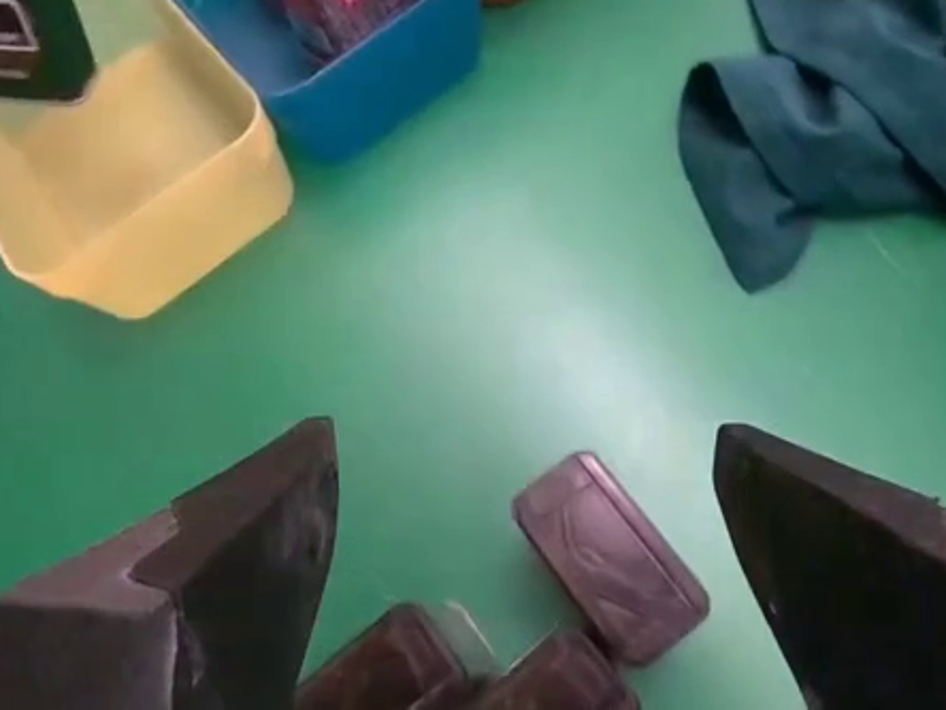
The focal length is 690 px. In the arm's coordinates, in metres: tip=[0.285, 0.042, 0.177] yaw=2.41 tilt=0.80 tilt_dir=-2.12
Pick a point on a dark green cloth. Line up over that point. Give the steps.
Dark green cloth: pixel (938, 94)
Going straight down, the gripper lands at: (564, 538)
Gap right in the picture ≈ 0.160 m
Gap up in the picture ≈ 0.178 m
Picture right, in the arm's axes = (cos(yaw), sin(yaw)) = (cos(2.41), sin(2.41)) = (-0.744, 0.668)
Picture up, in the arm's axes = (-sin(yaw), cos(yaw)) = (-0.668, -0.744)
Move = gap right · picture right + gap up · picture up = 0.160 · (-0.744, 0.668) + 0.178 · (-0.668, -0.744) = (-0.238, -0.026) m
New position = tip + move = (0.285, 0.042) + (-0.238, -0.026) = (0.047, 0.016) m
Length of the move = √((-0.238)² + (-0.026)²) = 0.239 m
Lined up already (within 0.02 m)? 0.239 ≥ 0.02, so no
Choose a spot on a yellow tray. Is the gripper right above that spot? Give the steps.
Yellow tray: pixel (128, 184)
Going straight down, the gripper lands at: (564, 538)
Gap right in the picture ≈ -0.232 m
Gap up in the picture ≈ 0.202 m
Picture right, in the arm's axes = (cos(yaw), sin(yaw)) = (cos(2.41), sin(2.41)) = (-0.744, 0.668)
Picture up, in the arm's axes = (-sin(yaw), cos(yaw)) = (-0.668, -0.744)
Move = gap right · picture right + gap up · picture up = -0.232 · (-0.744, 0.668) + 0.202 · (-0.668, -0.744) = (0.038, -0.305) m
New position = tip + move = (0.285, 0.042) + (0.038, -0.305) = (0.323, -0.263) m
Length of the move = √(0.038² + (-0.305)²) = 0.307 m
Lined up (within 0.02 m)? 0.307 ≥ 0.02, so no
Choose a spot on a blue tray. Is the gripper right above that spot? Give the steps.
Blue tray: pixel (337, 103)
Going straight down, the gripper lands at: (564, 538)
Gap right in the picture ≈ -0.096 m
Gap up in the picture ≈ 0.203 m
Picture right, in the arm's axes = (cos(yaw), sin(yaw)) = (cos(2.41), sin(2.41)) = (-0.744, 0.668)
Picture up, in the arm's axes = (-sin(yaw), cos(yaw)) = (-0.668, -0.744)
Move = gap right · picture right + gap up · picture up = -0.096 · (-0.744, 0.668) + 0.203 · (-0.668, -0.744) = (-0.064, -0.215) m
New position = tip + move = (0.285, 0.042) + (-0.064, -0.215) = (0.221, -0.173) m
Length of the move = √((-0.064)² + (-0.215)²) = 0.224 m
Lined up (within 0.02 m)? 0.224 ≥ 0.02, so no
